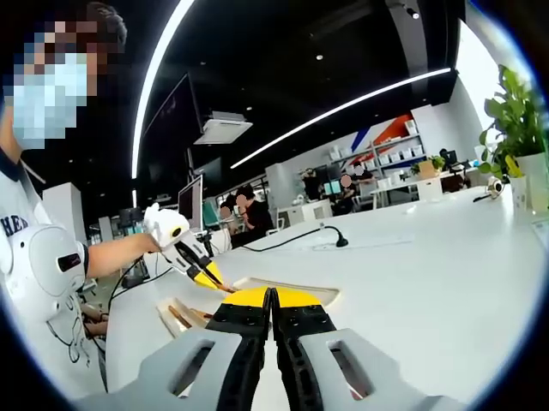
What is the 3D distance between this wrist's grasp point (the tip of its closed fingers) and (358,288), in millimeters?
188

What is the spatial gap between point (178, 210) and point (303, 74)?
9.968 feet

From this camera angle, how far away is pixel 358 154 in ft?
15.37

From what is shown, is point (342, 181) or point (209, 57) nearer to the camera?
point (209, 57)

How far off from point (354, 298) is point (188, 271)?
296mm

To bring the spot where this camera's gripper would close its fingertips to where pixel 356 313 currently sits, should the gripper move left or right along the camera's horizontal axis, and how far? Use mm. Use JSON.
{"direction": "right", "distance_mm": 97}

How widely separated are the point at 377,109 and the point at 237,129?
4011 millimetres

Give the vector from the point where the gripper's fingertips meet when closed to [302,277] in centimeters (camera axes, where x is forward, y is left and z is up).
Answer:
(22.4, -5.3, -9.5)

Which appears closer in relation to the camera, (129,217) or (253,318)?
(253,318)

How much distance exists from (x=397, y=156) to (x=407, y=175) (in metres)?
1.96

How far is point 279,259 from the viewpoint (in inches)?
20.82

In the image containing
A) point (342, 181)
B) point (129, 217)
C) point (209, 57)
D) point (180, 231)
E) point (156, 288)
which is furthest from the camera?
point (342, 181)

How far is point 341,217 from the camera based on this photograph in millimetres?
992

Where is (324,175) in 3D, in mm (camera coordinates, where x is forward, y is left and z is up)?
(4157, -1265, 722)

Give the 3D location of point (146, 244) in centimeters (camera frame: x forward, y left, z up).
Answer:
(31.8, 27.0, -8.5)

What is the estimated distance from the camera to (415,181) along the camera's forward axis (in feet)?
7.16

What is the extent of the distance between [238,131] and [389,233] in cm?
356.1

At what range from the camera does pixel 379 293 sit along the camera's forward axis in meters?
0.21

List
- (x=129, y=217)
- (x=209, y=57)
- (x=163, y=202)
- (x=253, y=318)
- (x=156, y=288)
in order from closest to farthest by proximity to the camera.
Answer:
(x=253, y=318) → (x=156, y=288) → (x=209, y=57) → (x=129, y=217) → (x=163, y=202)

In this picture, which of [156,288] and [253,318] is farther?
[156,288]

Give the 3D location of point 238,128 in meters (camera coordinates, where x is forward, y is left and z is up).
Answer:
(3.315, 0.643, 1.529)

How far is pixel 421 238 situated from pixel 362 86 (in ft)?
13.49

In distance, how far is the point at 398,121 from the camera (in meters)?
3.70

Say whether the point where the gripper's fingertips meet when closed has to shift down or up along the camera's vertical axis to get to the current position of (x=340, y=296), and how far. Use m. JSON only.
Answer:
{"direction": "down", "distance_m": 0.084}

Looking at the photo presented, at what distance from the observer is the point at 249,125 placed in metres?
3.33

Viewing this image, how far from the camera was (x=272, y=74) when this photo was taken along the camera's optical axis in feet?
8.10

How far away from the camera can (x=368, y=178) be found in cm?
427.0
